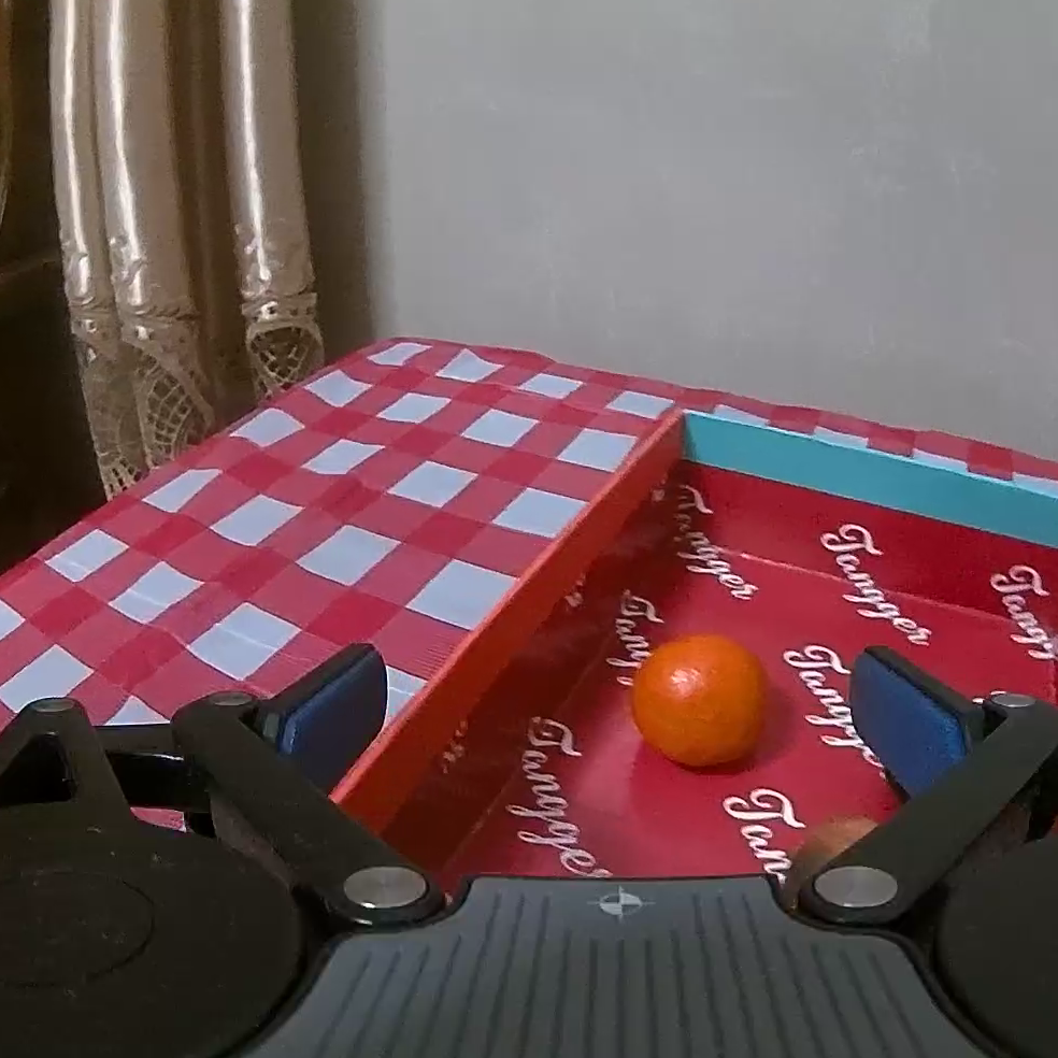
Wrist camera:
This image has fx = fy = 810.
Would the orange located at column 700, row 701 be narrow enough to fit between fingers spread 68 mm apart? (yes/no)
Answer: Yes
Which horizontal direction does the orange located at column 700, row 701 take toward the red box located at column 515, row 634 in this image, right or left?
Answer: Left
